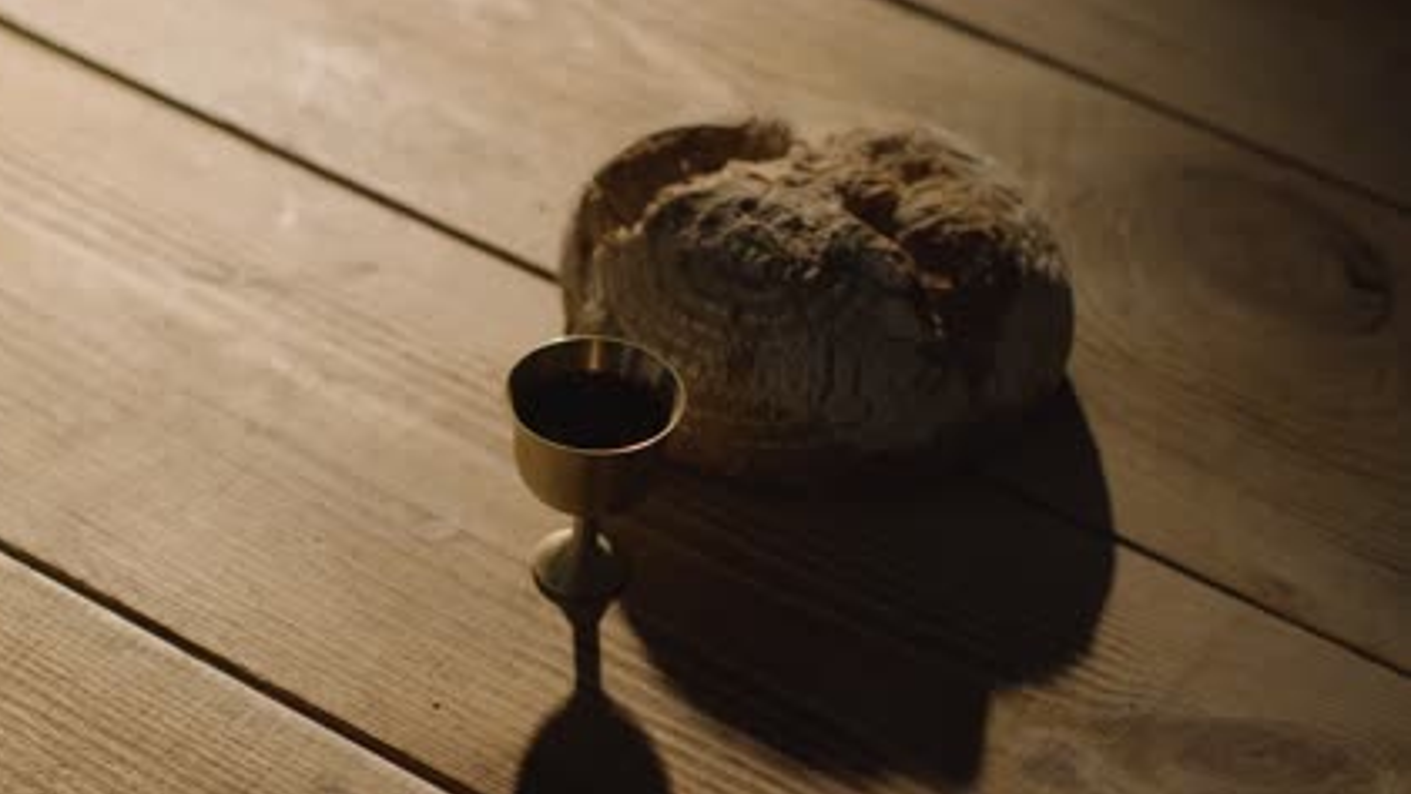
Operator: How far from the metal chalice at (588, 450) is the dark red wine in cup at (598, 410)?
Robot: The dark red wine in cup at (598, 410) and the metal chalice at (588, 450) are 3 centimeters apart.
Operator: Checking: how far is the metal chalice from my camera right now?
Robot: The depth of the metal chalice is 116 centimeters.
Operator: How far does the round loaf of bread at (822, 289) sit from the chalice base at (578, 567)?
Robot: Straight-line distance, the chalice base at (578, 567) to the round loaf of bread at (822, 289): 16 centimeters.
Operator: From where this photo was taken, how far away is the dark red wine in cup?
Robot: The distance between the lens and the dark red wine in cup is 119 centimeters.
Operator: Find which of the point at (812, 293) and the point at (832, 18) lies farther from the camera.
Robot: Of the point at (812, 293) and the point at (832, 18), the more distant from the viewpoint is the point at (832, 18).
